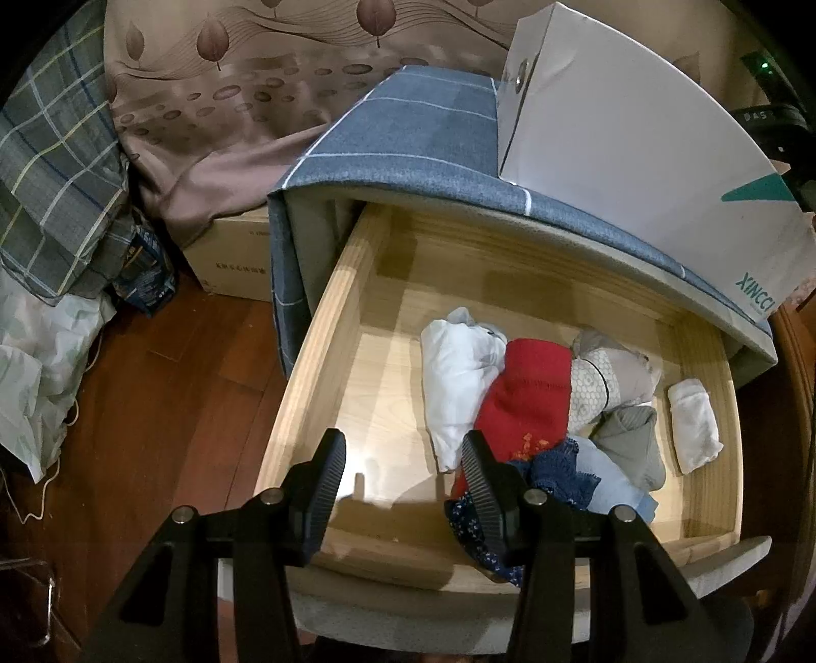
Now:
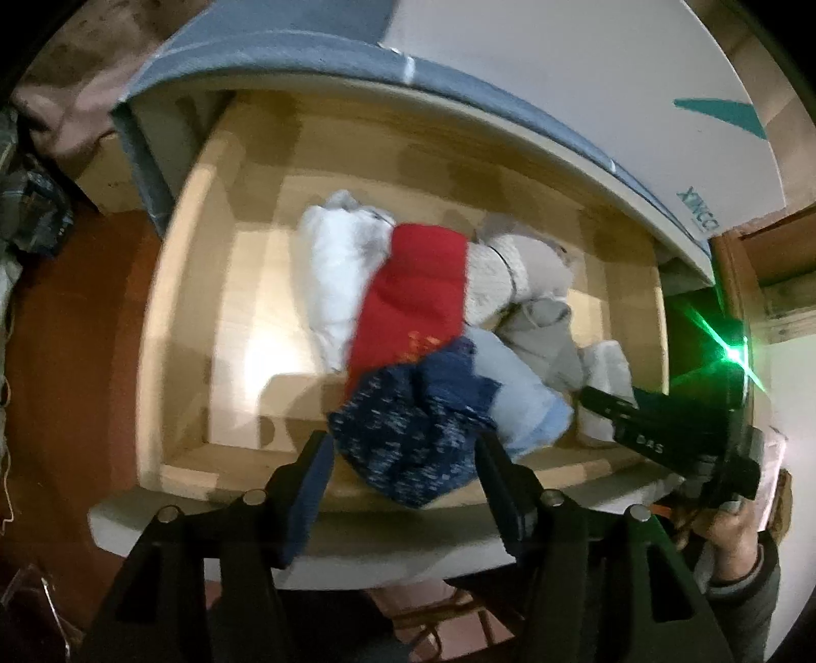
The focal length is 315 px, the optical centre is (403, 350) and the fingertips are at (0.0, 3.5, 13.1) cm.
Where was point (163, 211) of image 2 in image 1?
[293, 301]
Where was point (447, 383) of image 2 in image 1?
[554, 477]
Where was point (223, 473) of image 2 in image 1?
[351, 547]
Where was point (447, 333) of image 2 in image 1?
[554, 436]
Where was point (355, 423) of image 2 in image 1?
[473, 506]
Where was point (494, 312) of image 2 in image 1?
[590, 420]
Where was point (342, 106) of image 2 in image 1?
[452, 226]
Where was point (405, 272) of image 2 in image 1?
[519, 382]
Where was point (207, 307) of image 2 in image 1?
[333, 399]
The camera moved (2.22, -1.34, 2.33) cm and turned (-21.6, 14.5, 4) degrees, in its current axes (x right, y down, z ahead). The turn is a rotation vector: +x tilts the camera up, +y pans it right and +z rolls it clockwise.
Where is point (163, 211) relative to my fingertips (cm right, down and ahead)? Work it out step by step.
Same point in image 1: (293, 301)
Lens distortion: too large to triangulate
Estimated depth: about 16.2 cm
Right of the camera: about -17.4 cm
Down from the camera: about -10.2 cm
From the fingertips = (right, down, depth) - fingertips = (-17.4, -10.2, 16.2) - (0.0, 3.5, 13.1) = (-17.4, -13.7, 3.1) cm
Between the fingers? no
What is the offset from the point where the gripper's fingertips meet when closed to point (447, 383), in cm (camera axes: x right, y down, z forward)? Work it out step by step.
Same point in image 1: (554, 477)
Lens distortion: too large to triangulate
Estimated depth: about 16.1 cm
Right of the camera = (x - centre x) * depth / focal length = (447 - 403) * 16.1 / 315 = 2.2 cm
Down from the camera = (y - centre y) * depth / focal length = (383 - 350) * 16.1 / 315 = 1.7 cm
From the fingertips = (right, down, depth) - fingertips = (2.2, 1.7, 16.1) - (0.0, 3.5, 13.1) = (2.2, -1.8, 3.0) cm
Between the fingers? no
